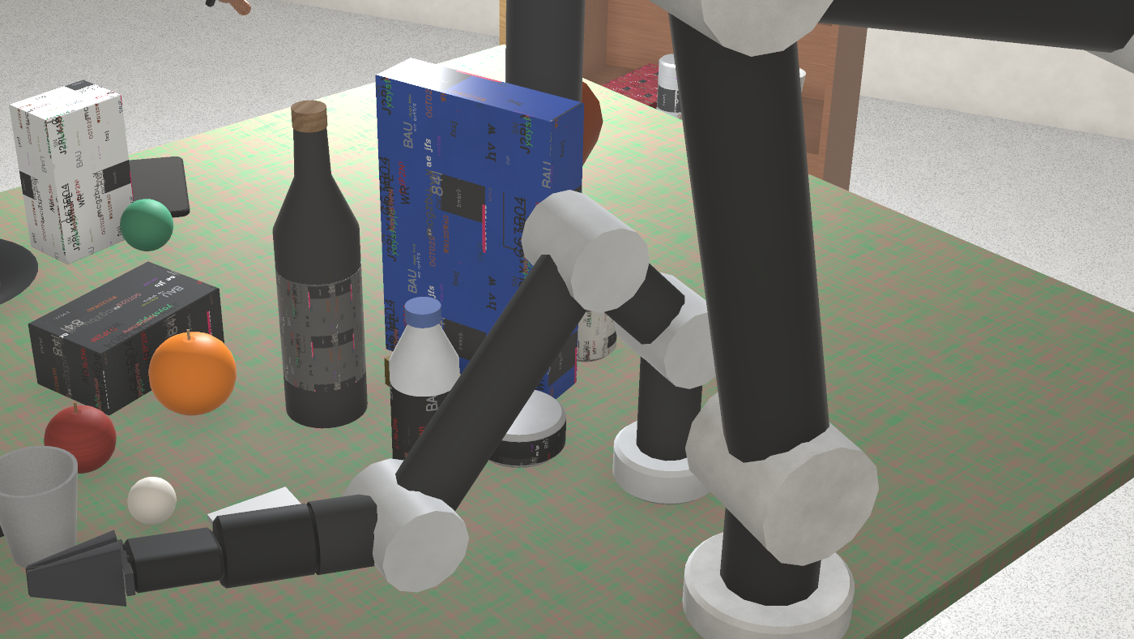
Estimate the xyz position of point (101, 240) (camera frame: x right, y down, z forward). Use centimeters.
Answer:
(-50.8, -8.6, 182.4)

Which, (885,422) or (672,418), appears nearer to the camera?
(672,418)

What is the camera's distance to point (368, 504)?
1.247 metres

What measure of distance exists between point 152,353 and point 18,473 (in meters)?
0.236

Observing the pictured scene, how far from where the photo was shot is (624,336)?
55.69 inches

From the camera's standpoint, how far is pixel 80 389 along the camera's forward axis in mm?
1553

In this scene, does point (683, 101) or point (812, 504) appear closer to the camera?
point (683, 101)

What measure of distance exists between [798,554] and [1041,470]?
375 mm

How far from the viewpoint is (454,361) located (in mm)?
1400

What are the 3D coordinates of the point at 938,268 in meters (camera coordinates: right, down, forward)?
(0.407, -0.056, 1.833)

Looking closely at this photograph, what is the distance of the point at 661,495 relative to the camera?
1.434 m

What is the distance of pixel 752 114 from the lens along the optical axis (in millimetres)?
1042

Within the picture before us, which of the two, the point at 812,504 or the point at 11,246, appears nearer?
the point at 812,504

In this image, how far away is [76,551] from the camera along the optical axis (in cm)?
119.9

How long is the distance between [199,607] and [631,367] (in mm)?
512

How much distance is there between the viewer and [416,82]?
1.501 metres

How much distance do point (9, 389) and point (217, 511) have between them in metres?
0.303
